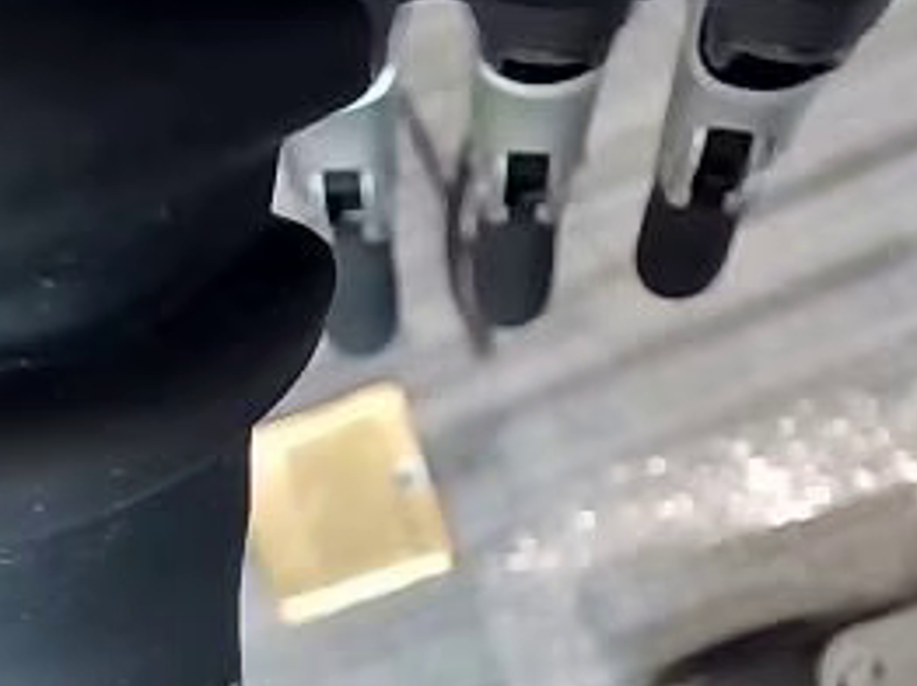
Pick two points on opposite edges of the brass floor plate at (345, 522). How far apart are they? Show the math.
True size ~ 11.8 cm
Opposite edges: (308, 410), (370, 596)
Apparent size = sqrt((370 - 308)**2 + (596 - 410)**2) = 196 px
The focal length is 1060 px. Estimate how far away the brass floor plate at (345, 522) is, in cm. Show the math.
Distance from the camera = focal length * true size / apparent size = 1060 * 11.8 / 196 = 63.8 cm
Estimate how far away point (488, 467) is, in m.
0.62
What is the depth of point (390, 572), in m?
0.63
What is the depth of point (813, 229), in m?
0.60
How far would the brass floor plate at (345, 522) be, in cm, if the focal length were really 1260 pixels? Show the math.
Distance from the camera = focal length * true size / apparent size = 1260 * 11.8 / 196 = 75.9 cm
